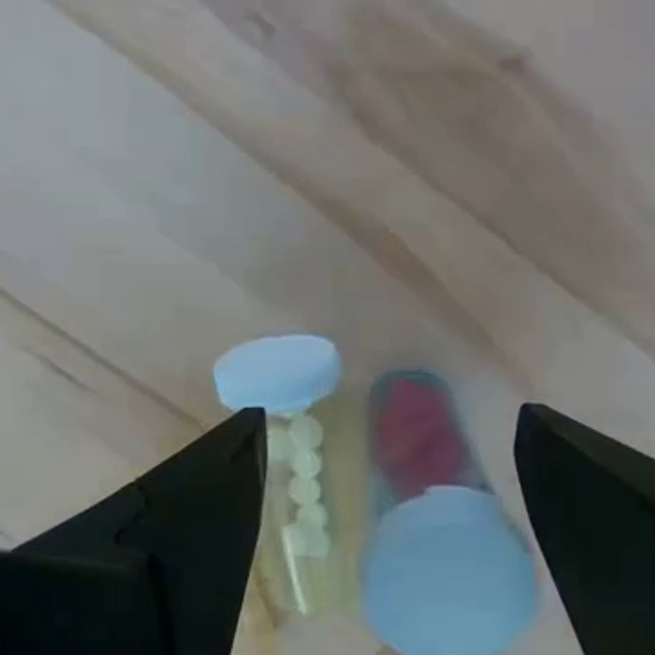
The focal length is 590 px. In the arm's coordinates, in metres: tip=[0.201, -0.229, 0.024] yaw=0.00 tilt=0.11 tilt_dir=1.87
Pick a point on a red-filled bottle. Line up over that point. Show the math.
Red-filled bottle: at (419, 455)
Where the gripper would land: (392, 430)
Offset right in the image ≈ 0.005 m
Offset up in the image ≈ -0.004 m
Image right, in the arm's axes = (cos(yaw), sin(yaw)) = (cos(0.00), sin(0.00)) = (1.000, 0.000)
Image up, in the arm's axes = (-sin(yaw), cos(yaw)) = (0.000, 1.000)
Move = offset right · image right + offset up · image up = 0.005 · (1.000, 0.000) + (-0.004) · (0.000, 1.000) = (0.005, -0.004) m
New position = tip + move = (0.201, -0.229) + (0.005, -0.004) = (0.206, -0.233) m
Distance to move = √(0.005² + (-0.004)²) = 0.006 m
Lined up before the move (within 0.02 m)? 0.006 < 0.02, so yes
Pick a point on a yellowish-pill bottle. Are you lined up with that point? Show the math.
Yellowish-pill bottle: at (292, 464)
Where the gripper would land: (392, 430)
Offset right in the image ≈ -0.022 m
Offset up in the image ≈ -0.021 m
Image right, in the arm's axes = (cos(yaw), sin(yaw)) = (cos(0.00), sin(0.00)) = (1.000, 0.000)
Image up, in the arm's axes = (-sin(yaw), cos(yaw)) = (0.000, 1.000)
Move = offset right · image right + offset up · image up = -0.022 · (1.000, 0.000) + (-0.021) · (0.000, 1.000) = (-0.022, -0.021) m
New position = tip + move = (0.201, -0.229) + (-0.022, -0.021) = (0.179, -0.250) m
Distance to move = √((-0.022)² + (-0.021)²) = 0.030 m
Lined up (within 0.02 m)? 0.030 ≥ 0.02, so no
